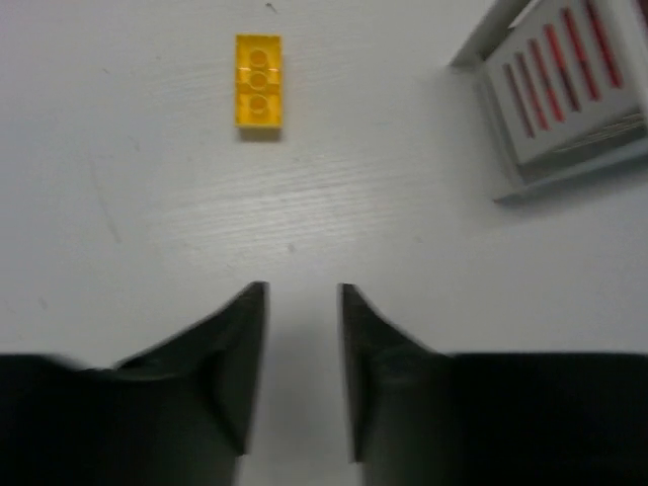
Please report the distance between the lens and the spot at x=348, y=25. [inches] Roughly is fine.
11in
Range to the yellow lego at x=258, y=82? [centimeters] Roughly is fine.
26cm
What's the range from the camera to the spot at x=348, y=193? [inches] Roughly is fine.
11in
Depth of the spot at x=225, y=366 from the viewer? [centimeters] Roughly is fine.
9cm
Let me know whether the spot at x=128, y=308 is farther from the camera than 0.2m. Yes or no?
yes
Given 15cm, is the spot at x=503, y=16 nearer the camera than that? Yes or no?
no
